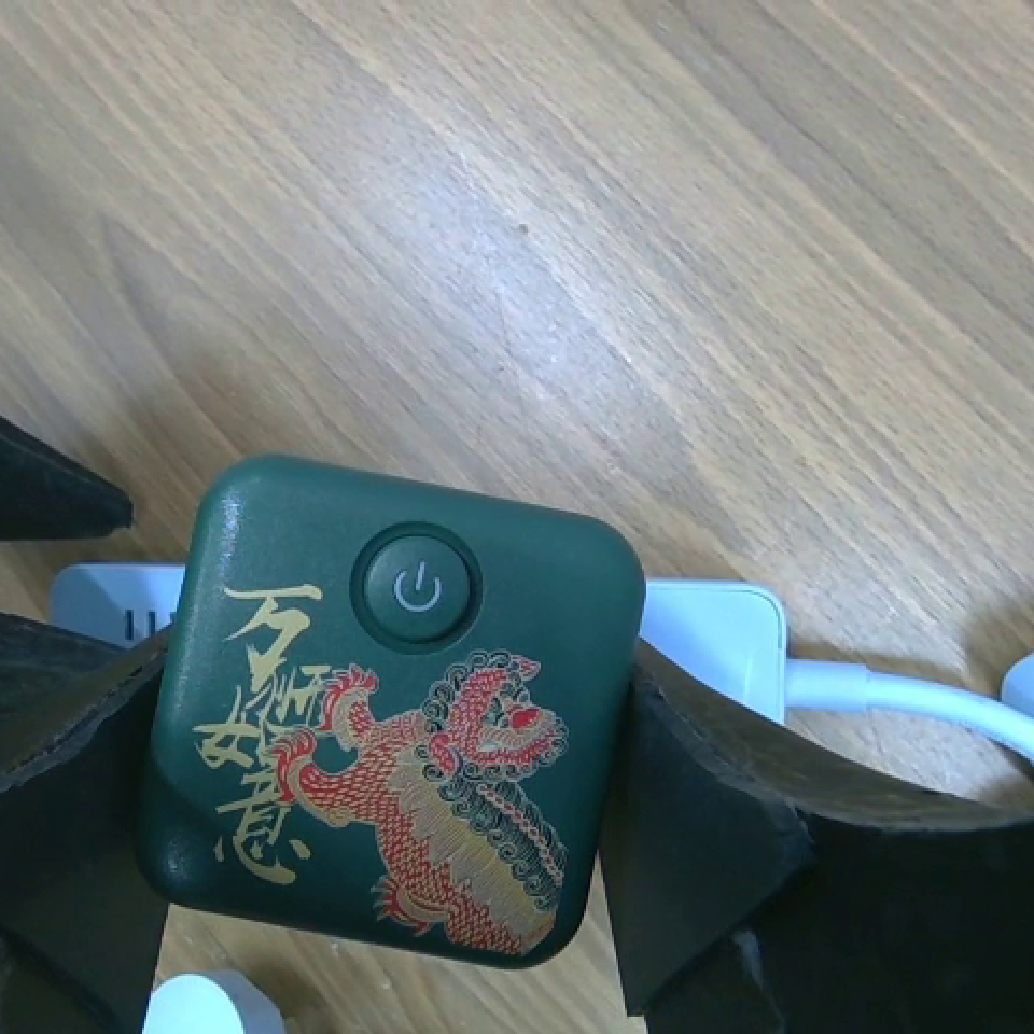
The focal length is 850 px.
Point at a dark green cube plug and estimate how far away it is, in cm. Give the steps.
Pixel: (397, 677)
Endpoints: (346, 935), (434, 487)
Apparent size = √((434 − 346)² + (935 − 487)²) = 457 px
Actual size ≈ 5.5 cm
Distance = focal length × actual size / apparent size = 850 × 5.5 / 457 = 10.2 cm
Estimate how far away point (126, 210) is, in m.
0.240
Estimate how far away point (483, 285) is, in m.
0.213
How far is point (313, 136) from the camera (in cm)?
22.5
